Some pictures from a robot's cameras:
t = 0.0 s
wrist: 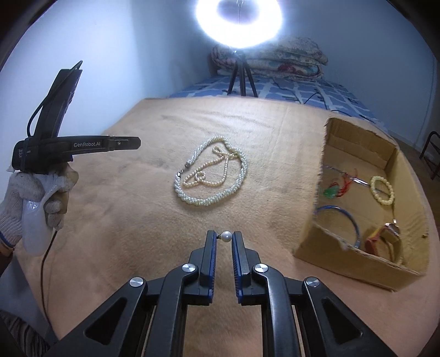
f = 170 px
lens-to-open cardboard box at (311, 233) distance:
12 cm
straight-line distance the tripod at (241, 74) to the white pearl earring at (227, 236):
55 cm
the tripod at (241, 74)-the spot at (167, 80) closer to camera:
the tripod at (241, 74)
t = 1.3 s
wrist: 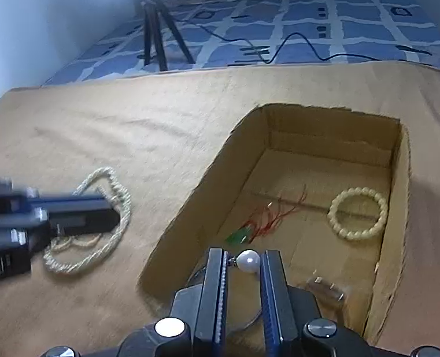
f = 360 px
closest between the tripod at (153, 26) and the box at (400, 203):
the box
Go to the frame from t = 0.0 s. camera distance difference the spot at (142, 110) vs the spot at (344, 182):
31 cm
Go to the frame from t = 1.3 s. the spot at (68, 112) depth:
62 cm
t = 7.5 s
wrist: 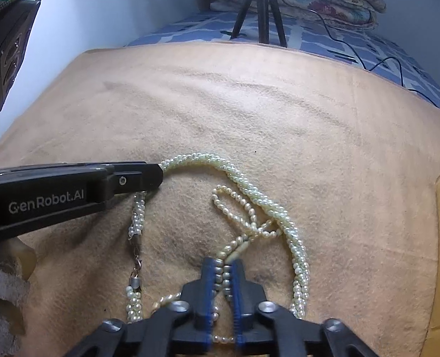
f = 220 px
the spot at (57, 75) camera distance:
36 cm
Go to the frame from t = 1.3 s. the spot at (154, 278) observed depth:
26 cm
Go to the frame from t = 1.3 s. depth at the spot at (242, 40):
79 cm
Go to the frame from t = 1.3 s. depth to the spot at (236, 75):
60 cm
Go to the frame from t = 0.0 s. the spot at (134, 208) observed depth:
22 cm
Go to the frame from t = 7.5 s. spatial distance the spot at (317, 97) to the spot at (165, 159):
18 cm
